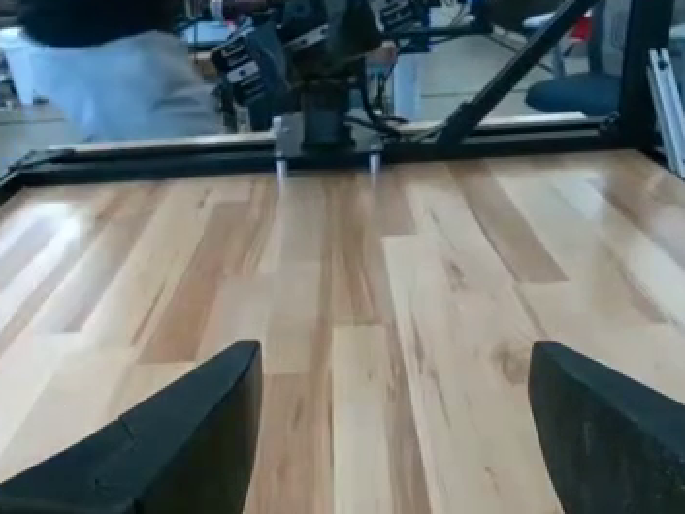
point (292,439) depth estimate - 33.3 centimetres
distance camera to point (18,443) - 34.3 centimetres
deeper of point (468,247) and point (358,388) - point (468,247)
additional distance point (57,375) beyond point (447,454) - 8.2 centimetres
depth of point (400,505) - 29.0 centimetres
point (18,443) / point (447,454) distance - 23.3 centimetres
